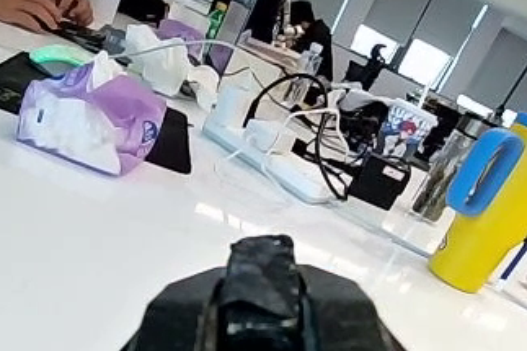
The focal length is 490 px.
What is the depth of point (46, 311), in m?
0.27
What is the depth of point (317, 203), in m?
0.66
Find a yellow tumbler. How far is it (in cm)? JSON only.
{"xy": [516, 168], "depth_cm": 53.8}
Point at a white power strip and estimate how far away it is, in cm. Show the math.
Pixel: (299, 177)
Endpoints: (222, 125), (332, 199)
Size in the image = sqrt((332 - 222)^2 + (199 - 125)^2) = 133 px
Real size: about 19.0 cm
Depth = focal length * real size / size in the image = 490 * 19.0 / 133 = 70.0 cm
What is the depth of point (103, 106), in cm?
44.9
